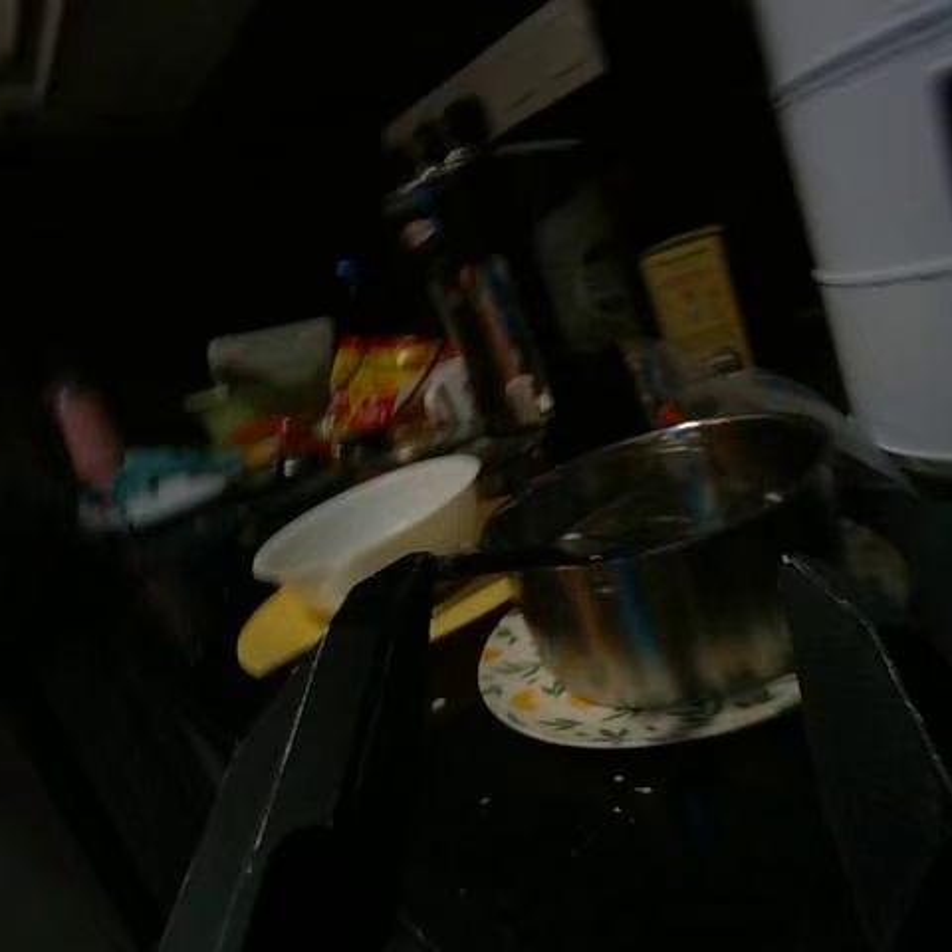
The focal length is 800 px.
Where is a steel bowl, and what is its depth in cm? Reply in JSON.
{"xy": [683, 516], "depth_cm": 40.0}
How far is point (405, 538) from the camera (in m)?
0.46
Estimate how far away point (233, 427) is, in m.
1.10
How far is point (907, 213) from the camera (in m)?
0.38
